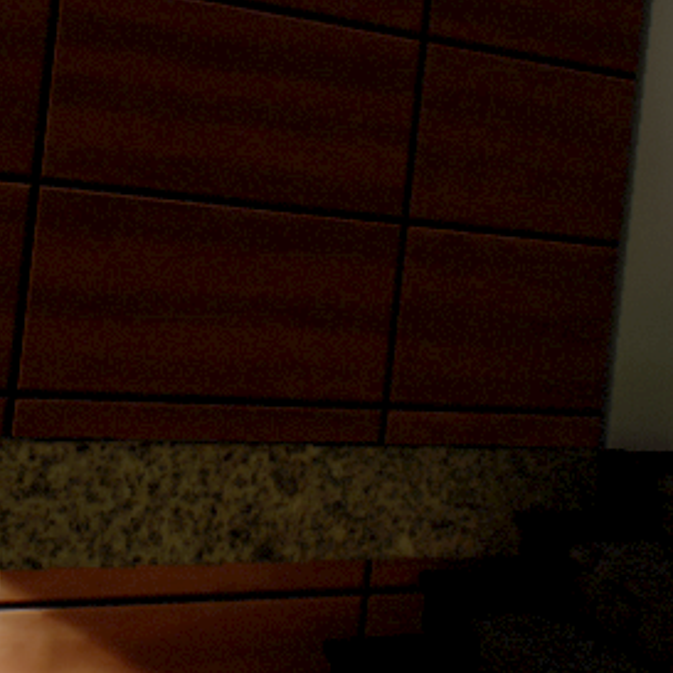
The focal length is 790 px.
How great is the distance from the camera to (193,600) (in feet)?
6.93

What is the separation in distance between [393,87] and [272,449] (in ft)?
3.29

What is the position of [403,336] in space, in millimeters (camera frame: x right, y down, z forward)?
(160, -16, 2273)

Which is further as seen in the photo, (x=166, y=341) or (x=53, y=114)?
(x=166, y=341)

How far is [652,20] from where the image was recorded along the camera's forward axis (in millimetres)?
2460

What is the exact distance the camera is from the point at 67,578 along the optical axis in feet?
6.36

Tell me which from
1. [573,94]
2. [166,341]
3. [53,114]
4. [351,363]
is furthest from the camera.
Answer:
[573,94]

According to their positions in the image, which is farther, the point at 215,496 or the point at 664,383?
the point at 664,383

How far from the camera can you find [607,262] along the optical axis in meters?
2.57

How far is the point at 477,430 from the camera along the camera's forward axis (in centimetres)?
245

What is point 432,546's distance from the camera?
7.88 ft

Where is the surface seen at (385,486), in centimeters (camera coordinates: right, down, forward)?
(10, 38, 230)

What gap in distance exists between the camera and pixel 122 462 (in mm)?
1917

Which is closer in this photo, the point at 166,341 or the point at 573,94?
the point at 166,341

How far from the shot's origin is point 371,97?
209 centimetres

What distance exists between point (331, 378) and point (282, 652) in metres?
0.72

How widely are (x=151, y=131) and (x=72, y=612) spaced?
1177mm

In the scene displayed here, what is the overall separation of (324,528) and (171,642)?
18.8 inches

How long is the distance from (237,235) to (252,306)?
189 mm

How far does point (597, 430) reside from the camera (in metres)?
2.66

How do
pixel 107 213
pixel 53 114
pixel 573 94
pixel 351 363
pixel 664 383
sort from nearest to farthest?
1. pixel 53 114
2. pixel 107 213
3. pixel 351 363
4. pixel 573 94
5. pixel 664 383

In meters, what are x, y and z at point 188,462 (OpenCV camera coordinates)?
(-0.38, 0.30, 2.00)

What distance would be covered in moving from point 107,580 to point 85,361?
1.78 ft
